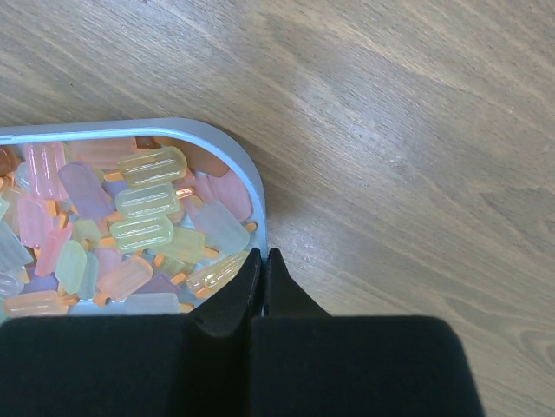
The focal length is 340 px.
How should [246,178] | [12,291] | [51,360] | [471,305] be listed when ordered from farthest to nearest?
1. [471,305]
2. [12,291]
3. [246,178]
4. [51,360]

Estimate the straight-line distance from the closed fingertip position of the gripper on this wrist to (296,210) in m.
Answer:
0.03

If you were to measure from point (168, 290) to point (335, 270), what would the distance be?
88 mm

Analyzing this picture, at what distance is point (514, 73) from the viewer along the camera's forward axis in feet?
0.49

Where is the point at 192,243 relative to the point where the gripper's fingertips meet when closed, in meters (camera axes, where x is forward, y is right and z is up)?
(0.015, -0.036, 0.004)

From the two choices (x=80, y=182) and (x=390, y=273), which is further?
(x=390, y=273)

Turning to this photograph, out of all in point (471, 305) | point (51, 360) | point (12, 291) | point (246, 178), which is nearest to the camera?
point (51, 360)

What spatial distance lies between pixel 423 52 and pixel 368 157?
1.98 inches

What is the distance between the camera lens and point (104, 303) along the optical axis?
0.567 ft

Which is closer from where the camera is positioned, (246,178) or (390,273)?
(246,178)

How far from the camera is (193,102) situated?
0.495 ft

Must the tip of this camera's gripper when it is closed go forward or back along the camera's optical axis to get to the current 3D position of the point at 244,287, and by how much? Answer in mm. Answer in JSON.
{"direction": "back", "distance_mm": 49}

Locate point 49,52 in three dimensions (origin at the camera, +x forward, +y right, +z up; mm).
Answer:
(142, -97, 67)

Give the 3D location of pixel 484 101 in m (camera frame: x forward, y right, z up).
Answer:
(0.154, 0.093, 0.050)

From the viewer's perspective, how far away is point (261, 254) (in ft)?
0.45

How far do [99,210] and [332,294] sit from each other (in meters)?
0.13

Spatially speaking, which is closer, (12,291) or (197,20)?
(197,20)

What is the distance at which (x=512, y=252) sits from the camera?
18.4 centimetres

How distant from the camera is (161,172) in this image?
150 mm

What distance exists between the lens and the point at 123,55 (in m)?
0.14

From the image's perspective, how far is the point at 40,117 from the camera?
0.15 m

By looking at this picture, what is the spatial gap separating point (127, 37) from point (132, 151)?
0.05 metres

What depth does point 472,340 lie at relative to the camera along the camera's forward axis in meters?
0.21

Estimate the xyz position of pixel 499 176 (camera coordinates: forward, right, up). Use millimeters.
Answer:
(168, 109, 17)

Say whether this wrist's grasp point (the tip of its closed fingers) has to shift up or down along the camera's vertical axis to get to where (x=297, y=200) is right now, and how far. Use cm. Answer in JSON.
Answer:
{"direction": "up", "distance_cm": 2.5}

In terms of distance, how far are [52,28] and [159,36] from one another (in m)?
0.04

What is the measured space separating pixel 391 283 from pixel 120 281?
144 mm
